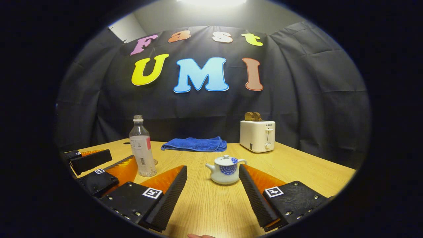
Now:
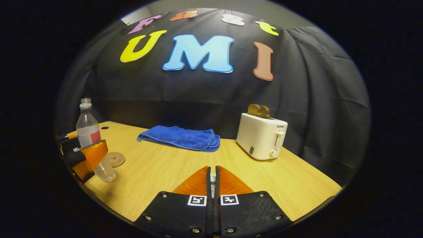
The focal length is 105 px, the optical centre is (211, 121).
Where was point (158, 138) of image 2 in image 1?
[179, 146]
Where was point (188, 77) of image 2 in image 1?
[195, 97]
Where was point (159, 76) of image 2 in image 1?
[171, 98]
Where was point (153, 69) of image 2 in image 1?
[165, 92]
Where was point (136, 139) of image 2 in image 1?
[160, 149]
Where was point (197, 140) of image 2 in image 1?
[209, 145]
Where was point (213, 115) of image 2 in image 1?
[218, 125]
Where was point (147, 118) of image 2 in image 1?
[164, 133]
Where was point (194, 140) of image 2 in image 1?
[207, 145]
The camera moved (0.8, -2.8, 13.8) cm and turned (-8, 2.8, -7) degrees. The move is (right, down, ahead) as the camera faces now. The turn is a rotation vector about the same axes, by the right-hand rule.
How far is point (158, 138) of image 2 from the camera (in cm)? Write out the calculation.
Match in image 1: (179, 146)
Lens distortion: too large to triangulate
Depth by eye ≈ 38.3 cm
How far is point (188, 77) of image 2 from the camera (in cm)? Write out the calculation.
Match in image 1: (195, 97)
Lens distortion: too large to triangulate
Depth by eye ≈ 45.2 cm
